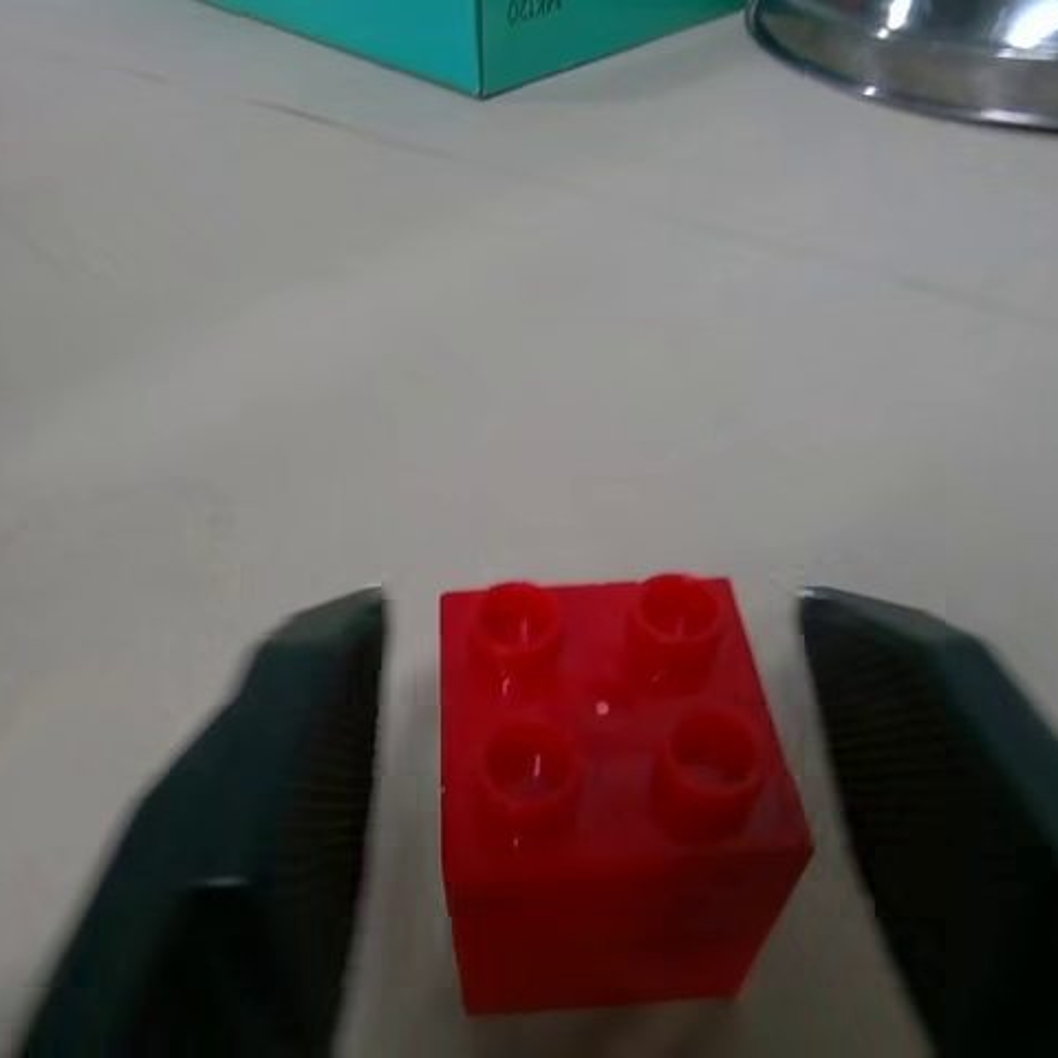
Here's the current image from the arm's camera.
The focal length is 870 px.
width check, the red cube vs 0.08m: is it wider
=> No.
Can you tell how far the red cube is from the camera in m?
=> 0.08m.
